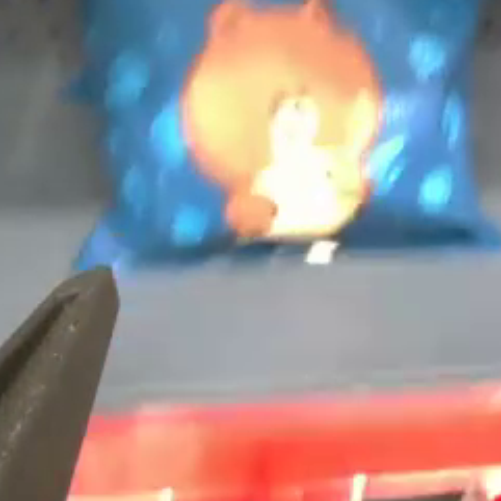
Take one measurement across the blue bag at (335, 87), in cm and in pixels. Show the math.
Real span ≈ 18.6 cm
Endpoints: (99, 102), (469, 80)
Span in the image = √((469 − 99)² + (102 − 80)²) = 371 px
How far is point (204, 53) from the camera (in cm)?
29.4
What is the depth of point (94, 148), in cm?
39.3
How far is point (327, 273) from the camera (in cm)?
34.1
